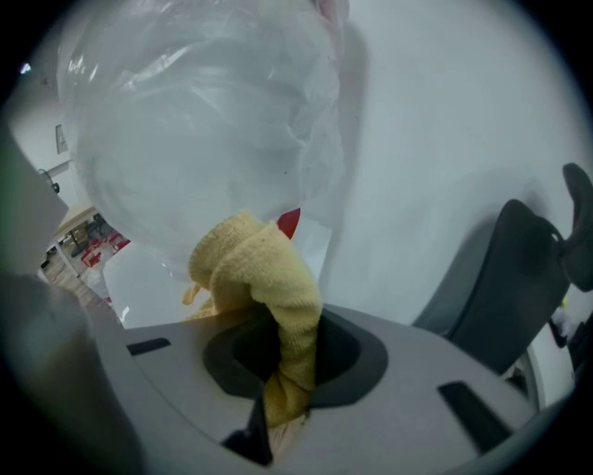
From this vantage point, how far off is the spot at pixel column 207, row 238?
I'd say 7.4 centimeters.

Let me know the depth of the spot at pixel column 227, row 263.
It's 7.2 centimeters away.

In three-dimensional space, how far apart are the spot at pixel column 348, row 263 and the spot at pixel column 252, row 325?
approx 24.6 centimeters

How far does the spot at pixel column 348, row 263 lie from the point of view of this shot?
I'd say 27.6 centimeters.

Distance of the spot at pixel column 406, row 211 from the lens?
The depth is 20.8 centimeters.

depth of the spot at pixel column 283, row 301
I'd estimate 7.4 centimeters.

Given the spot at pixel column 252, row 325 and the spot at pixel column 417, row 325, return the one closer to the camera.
I'd say the spot at pixel column 252, row 325.

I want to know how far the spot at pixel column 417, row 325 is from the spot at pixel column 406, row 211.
~40.4 centimeters

